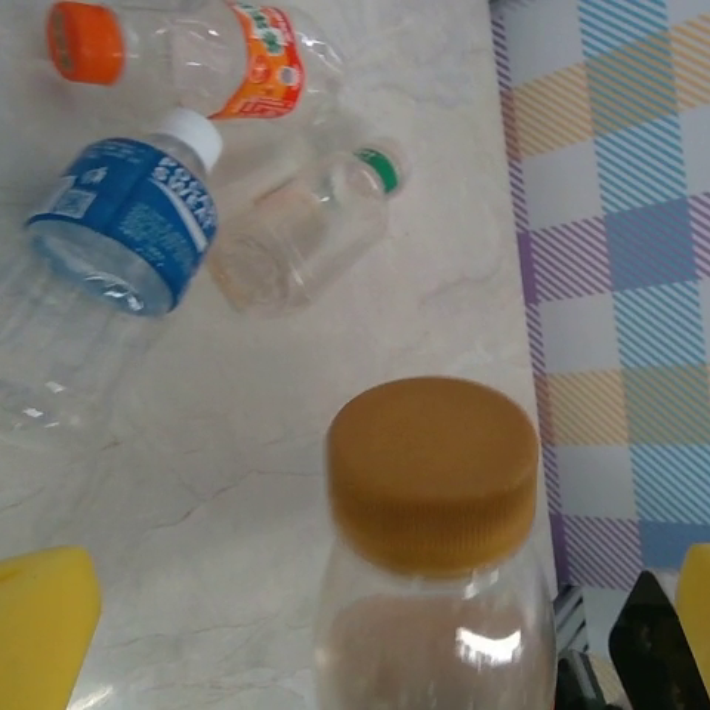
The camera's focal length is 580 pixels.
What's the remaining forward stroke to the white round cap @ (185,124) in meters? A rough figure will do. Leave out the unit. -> 0.21
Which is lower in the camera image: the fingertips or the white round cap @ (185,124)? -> the fingertips
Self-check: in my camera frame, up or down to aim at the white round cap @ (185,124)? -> up
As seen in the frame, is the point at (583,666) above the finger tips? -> no
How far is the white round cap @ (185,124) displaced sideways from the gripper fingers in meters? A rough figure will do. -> left by 0.09
